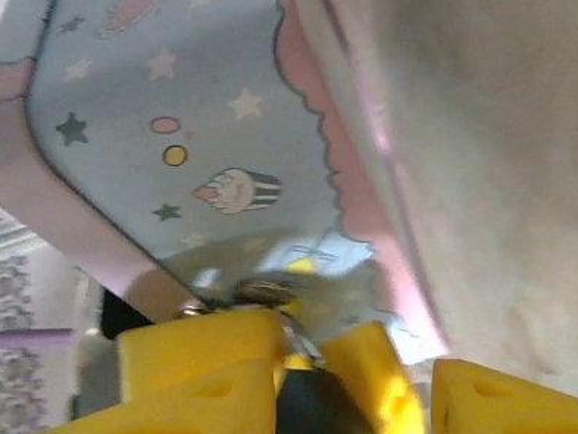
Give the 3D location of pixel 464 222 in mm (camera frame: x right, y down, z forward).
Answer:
(67, 2, 218)

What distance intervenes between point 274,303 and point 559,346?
0.281 feet

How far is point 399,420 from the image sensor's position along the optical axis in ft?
0.47

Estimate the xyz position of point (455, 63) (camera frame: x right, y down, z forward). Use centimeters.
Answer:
(5.0, -4.6, 16.8)

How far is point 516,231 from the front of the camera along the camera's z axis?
0.17 m

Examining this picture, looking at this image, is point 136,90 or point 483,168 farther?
point 483,168

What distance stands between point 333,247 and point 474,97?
0.07 m

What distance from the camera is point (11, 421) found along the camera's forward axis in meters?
0.80

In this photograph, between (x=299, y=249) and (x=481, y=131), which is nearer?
(x=299, y=249)

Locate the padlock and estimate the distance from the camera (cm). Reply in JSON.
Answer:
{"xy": [308, 406], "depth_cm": 13.1}

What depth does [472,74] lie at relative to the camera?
0.16 meters

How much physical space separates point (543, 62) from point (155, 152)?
3.25 inches

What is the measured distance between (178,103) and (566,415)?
0.258 feet

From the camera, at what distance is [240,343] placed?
13.0cm

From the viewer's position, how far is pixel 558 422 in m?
0.07

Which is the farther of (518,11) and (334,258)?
(334,258)

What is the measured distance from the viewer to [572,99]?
4.37 inches

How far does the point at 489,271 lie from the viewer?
207 millimetres
